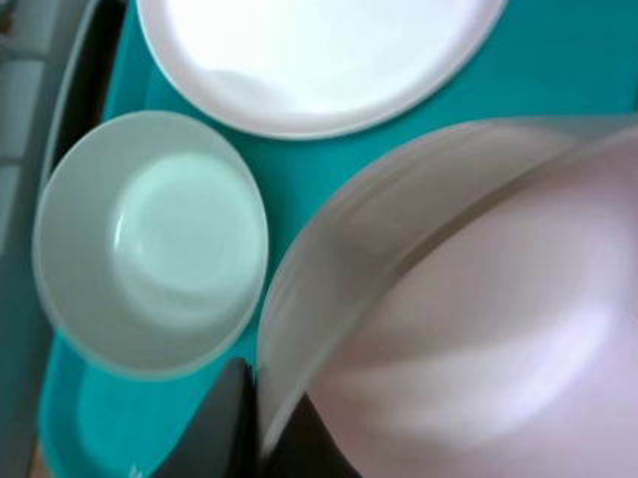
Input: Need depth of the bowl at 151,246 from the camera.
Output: 27.1 centimetres
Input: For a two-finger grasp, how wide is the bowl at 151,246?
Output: 11.5 centimetres
